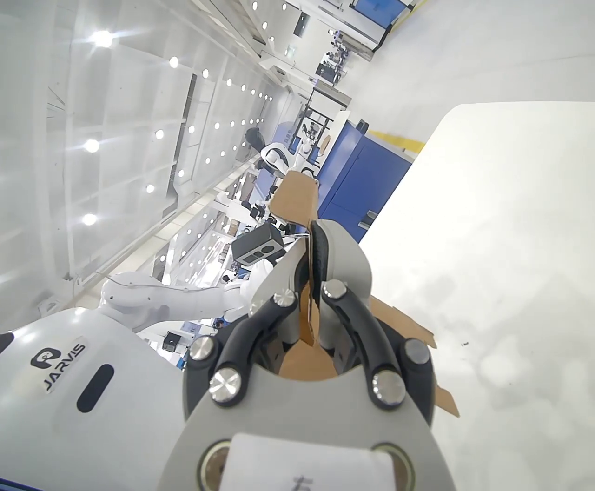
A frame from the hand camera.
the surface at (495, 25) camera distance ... 1.7 m
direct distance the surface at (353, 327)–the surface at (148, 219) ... 5.8 m
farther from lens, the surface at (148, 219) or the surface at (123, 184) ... The surface at (148, 219)
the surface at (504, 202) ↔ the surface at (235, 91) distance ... 7.1 m
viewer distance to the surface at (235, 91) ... 5.9 m
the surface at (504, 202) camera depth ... 0.4 m
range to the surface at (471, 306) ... 0.3 m
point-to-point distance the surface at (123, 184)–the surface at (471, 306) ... 5.1 m
